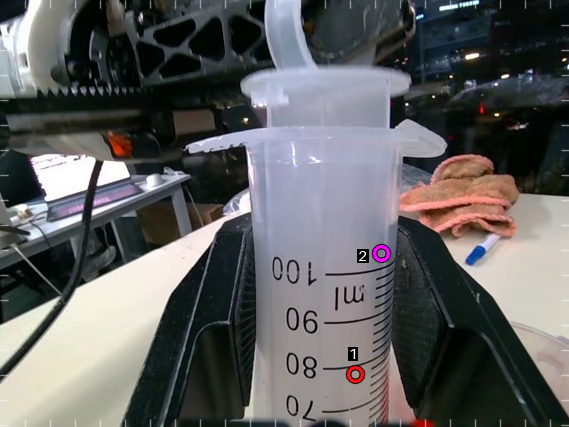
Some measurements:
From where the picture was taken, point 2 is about 0.073 meters away.
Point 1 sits 0.076 meters from the camera.
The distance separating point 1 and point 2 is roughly 0.027 meters.
